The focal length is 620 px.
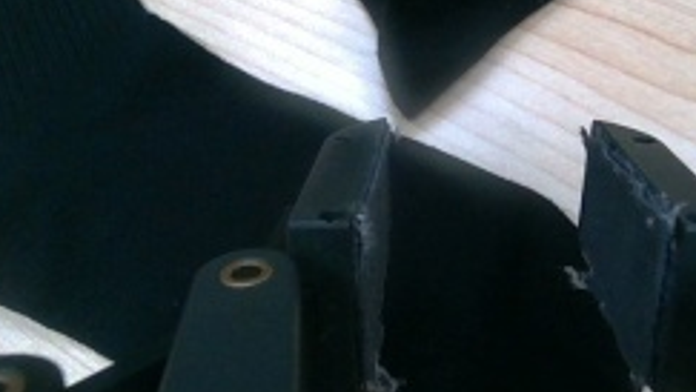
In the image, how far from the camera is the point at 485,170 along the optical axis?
0.161 meters

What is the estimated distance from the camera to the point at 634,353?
8.0cm

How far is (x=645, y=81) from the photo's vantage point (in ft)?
0.535

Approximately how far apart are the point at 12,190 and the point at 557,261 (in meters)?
0.140

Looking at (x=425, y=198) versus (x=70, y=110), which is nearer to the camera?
(x=425, y=198)

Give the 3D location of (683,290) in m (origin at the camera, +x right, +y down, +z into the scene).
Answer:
(0.040, 0.011, 0.071)

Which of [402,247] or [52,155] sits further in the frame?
[52,155]

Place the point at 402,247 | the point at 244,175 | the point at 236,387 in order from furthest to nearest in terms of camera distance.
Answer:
the point at 244,175 → the point at 402,247 → the point at 236,387

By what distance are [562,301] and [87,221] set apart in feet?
0.394

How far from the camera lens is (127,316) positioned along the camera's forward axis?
16.0 cm

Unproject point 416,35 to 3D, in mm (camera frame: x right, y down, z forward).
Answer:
(19, -43, 163)

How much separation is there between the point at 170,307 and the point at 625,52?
139 millimetres

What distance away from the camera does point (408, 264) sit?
145 mm

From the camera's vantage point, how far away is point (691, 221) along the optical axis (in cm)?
7.0

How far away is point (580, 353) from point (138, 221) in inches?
4.42

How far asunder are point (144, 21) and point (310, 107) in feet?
0.198

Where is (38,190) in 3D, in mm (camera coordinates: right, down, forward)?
(-80, -2, 175)

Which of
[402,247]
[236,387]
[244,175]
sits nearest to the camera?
[236,387]

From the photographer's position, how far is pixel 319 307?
0.077m

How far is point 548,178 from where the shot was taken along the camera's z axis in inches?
6.20

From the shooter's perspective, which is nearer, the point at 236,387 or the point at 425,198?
the point at 236,387

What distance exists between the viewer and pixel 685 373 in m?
0.075
